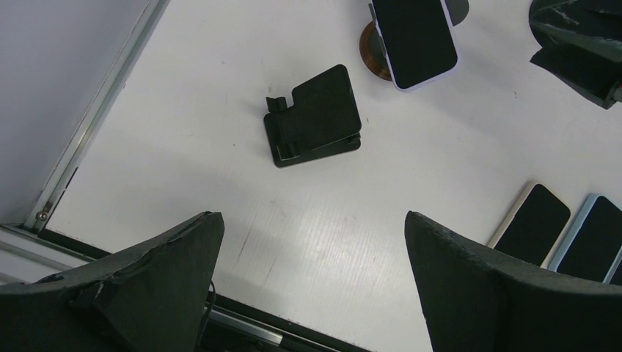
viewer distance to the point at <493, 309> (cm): 7.4
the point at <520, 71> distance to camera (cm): 47.2
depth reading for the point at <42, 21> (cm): 29.8
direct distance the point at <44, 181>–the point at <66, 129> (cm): 6.7
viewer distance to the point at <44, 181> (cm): 37.5
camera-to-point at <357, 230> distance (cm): 40.5
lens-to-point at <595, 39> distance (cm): 23.9
